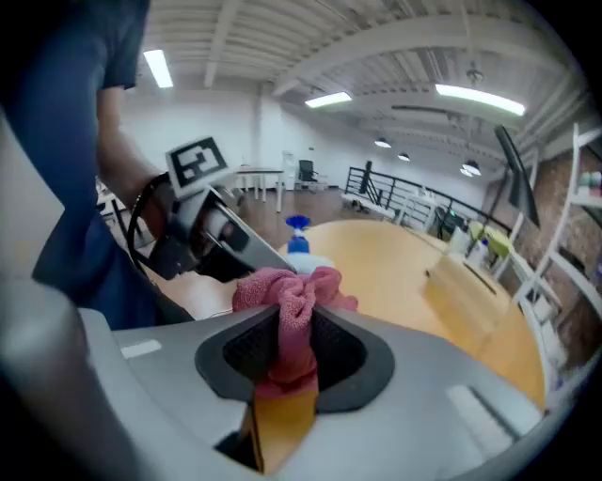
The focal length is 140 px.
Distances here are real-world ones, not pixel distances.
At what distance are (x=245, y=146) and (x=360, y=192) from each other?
332.9 cm

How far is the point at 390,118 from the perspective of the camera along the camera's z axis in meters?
3.104

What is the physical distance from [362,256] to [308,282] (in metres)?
0.326

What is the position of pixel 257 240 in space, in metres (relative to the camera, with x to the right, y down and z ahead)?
(-0.037, 0.005, 0.124)

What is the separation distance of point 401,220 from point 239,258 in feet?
9.876

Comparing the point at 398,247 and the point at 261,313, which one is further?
the point at 398,247

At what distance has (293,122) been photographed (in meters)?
3.189

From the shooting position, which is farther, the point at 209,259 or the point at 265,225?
the point at 265,225

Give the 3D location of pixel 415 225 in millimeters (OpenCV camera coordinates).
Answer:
(2499, -209, 2556)

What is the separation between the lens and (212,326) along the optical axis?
0.203ft

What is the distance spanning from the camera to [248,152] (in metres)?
2.991

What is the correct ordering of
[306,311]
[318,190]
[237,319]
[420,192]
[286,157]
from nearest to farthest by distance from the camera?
[237,319], [306,311], [420,192], [286,157], [318,190]

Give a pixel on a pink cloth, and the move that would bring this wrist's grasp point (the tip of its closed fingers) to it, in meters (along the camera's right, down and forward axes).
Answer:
[286,315], offset (-0.002, 0.003, -0.014)

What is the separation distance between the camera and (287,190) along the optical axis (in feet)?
12.866

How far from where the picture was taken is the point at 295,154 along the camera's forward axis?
3.635m

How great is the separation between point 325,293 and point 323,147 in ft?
15.513

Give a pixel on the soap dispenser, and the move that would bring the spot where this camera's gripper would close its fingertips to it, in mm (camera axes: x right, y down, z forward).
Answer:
(298, 248), offset (7, -38, 54)

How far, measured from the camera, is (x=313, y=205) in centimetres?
305.4

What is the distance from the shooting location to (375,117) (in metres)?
3.423
